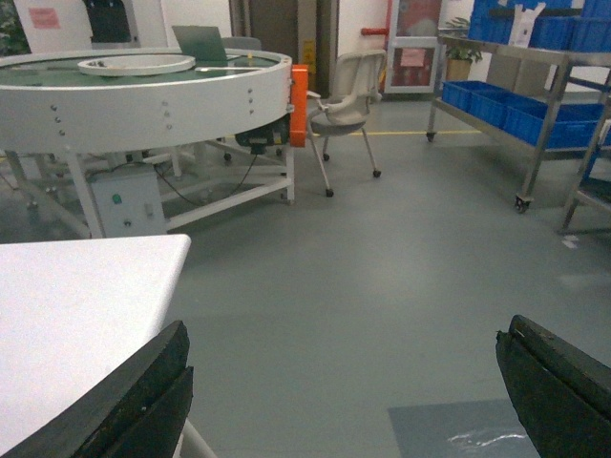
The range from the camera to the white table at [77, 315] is 48.0 cm.
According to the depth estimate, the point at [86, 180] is 153.9 cm from the camera.
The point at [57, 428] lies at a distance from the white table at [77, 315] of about 49.0 cm.
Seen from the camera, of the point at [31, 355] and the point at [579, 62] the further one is the point at [579, 62].
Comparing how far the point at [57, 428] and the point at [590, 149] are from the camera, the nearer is the point at [57, 428].
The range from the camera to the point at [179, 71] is 201.9 cm.
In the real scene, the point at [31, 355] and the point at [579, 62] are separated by 247.7 cm, point to point.
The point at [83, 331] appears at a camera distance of 45.5 cm.
